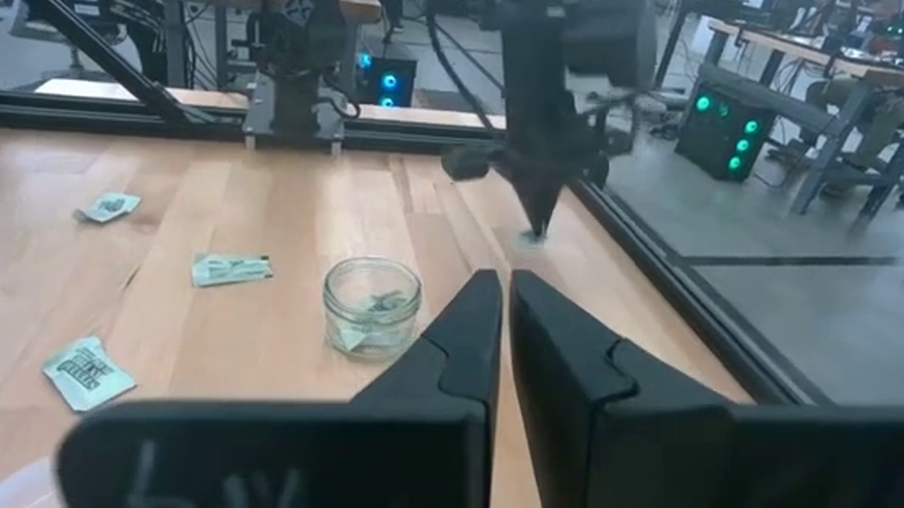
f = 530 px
forward distance from the gripper tips along the approach axis to the jar at (372, 287) (millimeters) = 258
left/right shift for the jar at (372, 287) (millimeters; positive means right) = -71
